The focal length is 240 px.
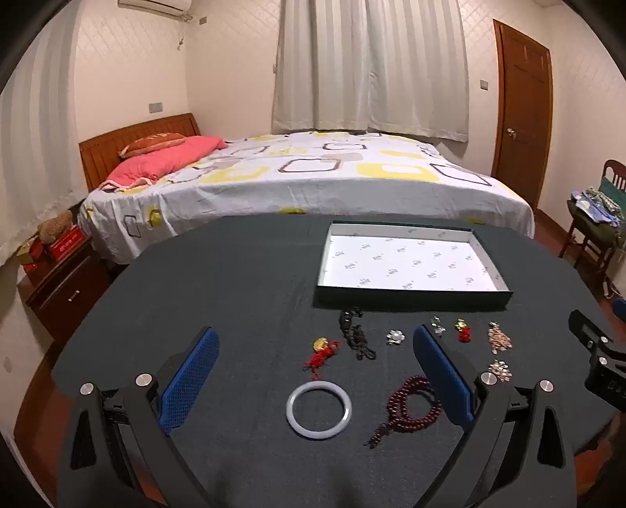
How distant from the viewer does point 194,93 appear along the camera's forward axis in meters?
1.665

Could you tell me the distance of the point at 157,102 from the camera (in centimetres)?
133.9

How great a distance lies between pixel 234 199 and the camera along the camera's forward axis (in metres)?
0.714

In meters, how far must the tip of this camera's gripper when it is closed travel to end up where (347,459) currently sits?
0.169

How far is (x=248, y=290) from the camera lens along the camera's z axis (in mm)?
394

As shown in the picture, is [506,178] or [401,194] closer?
[401,194]

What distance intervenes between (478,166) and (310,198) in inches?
79.37

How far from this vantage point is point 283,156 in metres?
1.010

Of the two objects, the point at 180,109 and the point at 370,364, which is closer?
the point at 370,364

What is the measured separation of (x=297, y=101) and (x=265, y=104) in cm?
31.3

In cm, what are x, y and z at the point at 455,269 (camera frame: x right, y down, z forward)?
(26.6, 1.5, 40.2)

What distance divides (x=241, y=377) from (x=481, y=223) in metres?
0.762

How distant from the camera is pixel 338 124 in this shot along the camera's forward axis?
1713 mm

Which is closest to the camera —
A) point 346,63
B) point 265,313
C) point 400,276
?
point 265,313

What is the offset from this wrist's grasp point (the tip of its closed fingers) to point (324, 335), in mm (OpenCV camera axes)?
(12, 64, 180)

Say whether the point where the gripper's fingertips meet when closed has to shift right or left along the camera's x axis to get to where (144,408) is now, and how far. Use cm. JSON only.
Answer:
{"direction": "left", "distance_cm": 5.4}

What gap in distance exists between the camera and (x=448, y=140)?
1672 millimetres

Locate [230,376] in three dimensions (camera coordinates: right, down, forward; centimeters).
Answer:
(-10.6, 14.3, 25.9)

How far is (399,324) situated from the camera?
12.41 inches

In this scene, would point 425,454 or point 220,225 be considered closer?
point 425,454

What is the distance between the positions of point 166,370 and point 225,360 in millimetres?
231

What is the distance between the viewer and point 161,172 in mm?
975

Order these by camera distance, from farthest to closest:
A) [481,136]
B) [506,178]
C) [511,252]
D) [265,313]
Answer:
[506,178] → [481,136] → [511,252] → [265,313]

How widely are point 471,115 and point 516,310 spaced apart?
208.0cm

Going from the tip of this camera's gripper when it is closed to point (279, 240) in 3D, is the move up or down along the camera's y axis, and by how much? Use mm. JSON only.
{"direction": "up", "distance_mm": 81}

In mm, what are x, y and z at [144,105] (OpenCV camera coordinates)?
(-1351, -1231, 1218)

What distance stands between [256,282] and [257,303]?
0.053 meters
